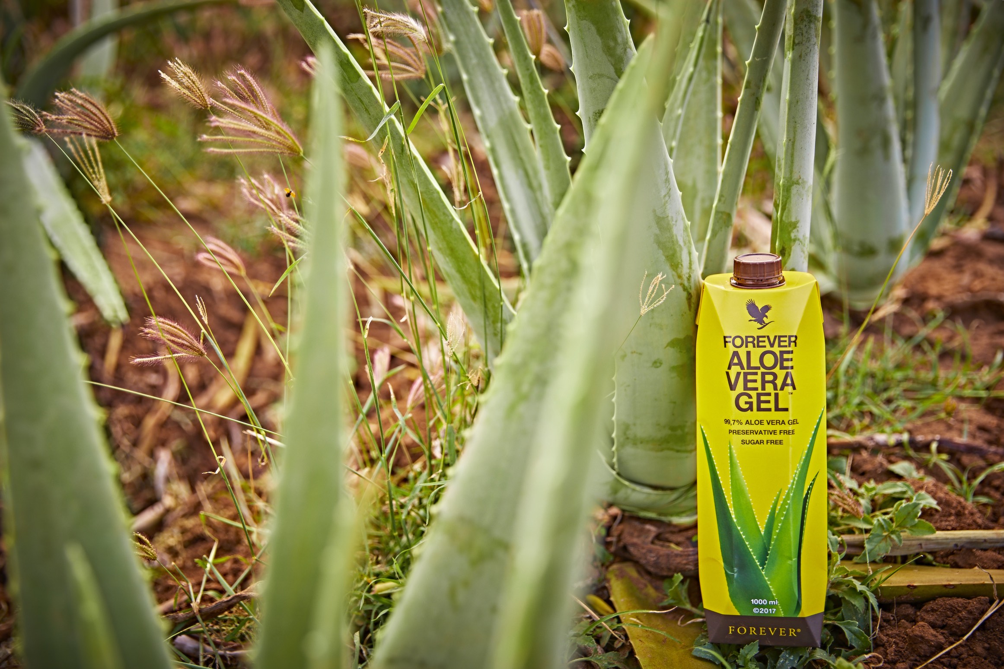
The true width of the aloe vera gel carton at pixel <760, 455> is 8.1 centimeters.
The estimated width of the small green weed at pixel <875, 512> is 8.0 centimeters.
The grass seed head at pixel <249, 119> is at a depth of 54.7 centimeters.
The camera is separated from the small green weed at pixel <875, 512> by 61.4 centimeters.
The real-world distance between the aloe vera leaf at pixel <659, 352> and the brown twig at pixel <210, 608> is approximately 37.3 centimeters.
